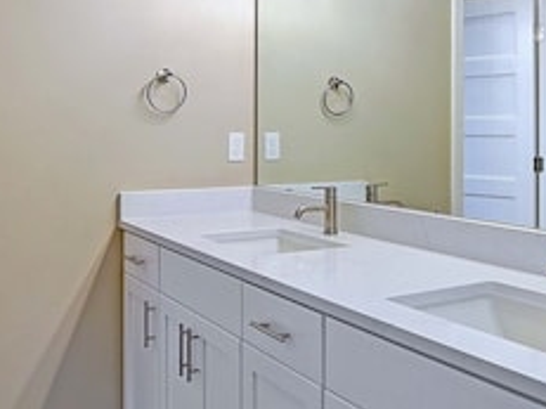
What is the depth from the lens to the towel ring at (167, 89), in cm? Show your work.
Edges: (147, 111), (182, 77)
Actual size across the view: about 18.4 cm
Size in the image = sqrt((182 - 147)^2 + (111 - 77)^2) = 49 px
Focal length: about 720 px
Distance from the camera = focal length * actual size / size in the image = 720 * 18.4 / 49 = 270.4 cm
